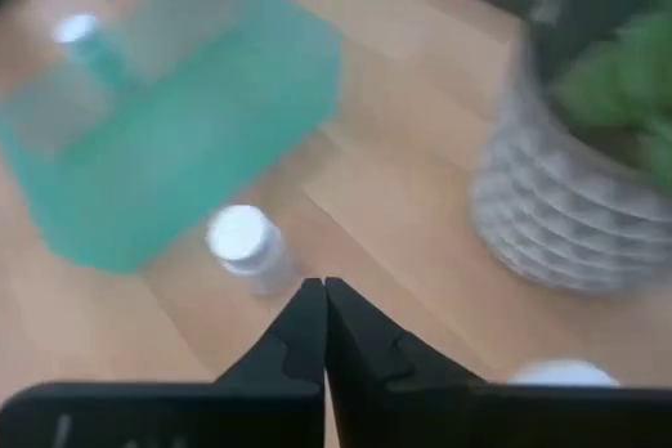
In order to be centred horizontally, the white patterned plant pot @ x=579, y=225 would have to be shifted to the left.
To line up with the bottle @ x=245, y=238, the gripper should sidestep left.
